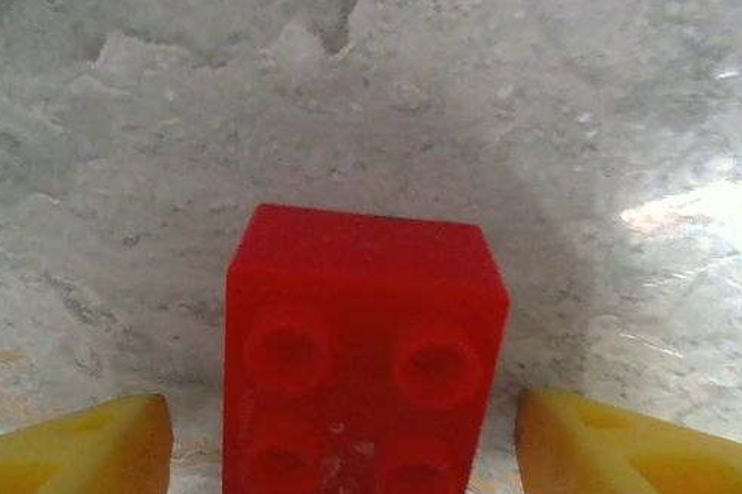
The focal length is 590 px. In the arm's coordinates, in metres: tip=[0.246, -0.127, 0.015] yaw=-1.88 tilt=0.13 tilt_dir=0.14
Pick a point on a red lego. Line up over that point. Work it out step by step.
Red lego: at (364, 383)
Going straight down, the gripper lands at: (341, 425)
Error right in the image ≈ 0.004 m
Error up in the image ≈ 0.021 m
Image right, in the arm's axes = (cos(yaw), sin(yaw)) = (cos(-1.88), sin(-1.88)) = (-0.304, -0.953)
Image up, in the arm's axes = (-sin(yaw), cos(yaw)) = (0.953, -0.304)
Move = error right * image right + error up * image up = 0.004 * (-0.304, -0.953) + 0.021 * (0.953, -0.304) = (0.019, -0.010) m
Target = tip + move = (0.246, -0.127) + (0.019, -0.010) = (0.265, -0.137) m
Distance to move = sqrt(0.019^2 + (-0.010)^2) = 0.021 m
Lined up to begin with (within 0.02 m)? 0.021 >= 0.02, so no
